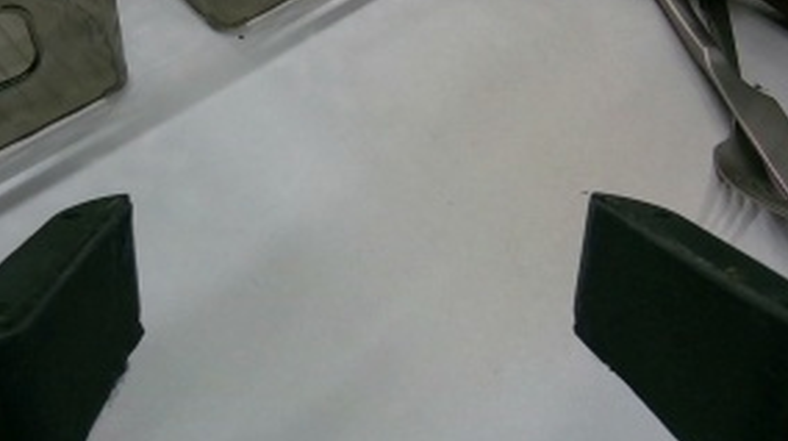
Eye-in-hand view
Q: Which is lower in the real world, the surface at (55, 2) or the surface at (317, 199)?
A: The surface at (317, 199)
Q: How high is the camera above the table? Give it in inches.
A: 7.7 inches
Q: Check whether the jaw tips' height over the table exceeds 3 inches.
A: Yes
